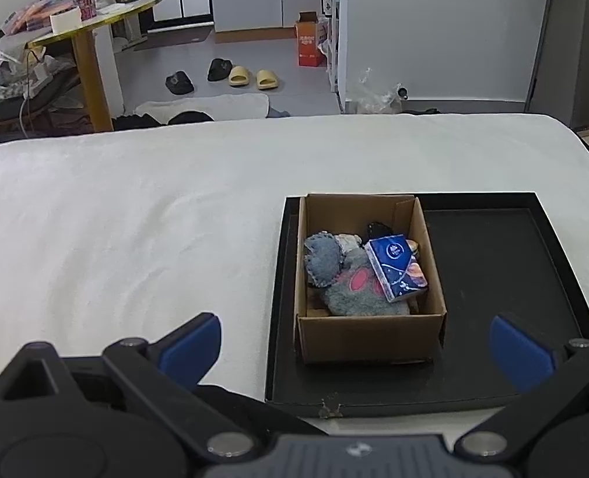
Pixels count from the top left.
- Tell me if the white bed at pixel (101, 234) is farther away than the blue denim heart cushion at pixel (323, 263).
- Yes.
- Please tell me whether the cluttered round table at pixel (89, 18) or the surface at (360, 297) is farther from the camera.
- The cluttered round table at pixel (89, 18).
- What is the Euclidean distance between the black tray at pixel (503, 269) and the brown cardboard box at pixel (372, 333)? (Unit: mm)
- 261 millimetres.
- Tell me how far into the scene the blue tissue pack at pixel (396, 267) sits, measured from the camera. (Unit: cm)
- 45.9 centimetres.
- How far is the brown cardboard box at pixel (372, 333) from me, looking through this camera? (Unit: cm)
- 42.4 centimetres.
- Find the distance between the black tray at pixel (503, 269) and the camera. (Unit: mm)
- 562 millimetres.
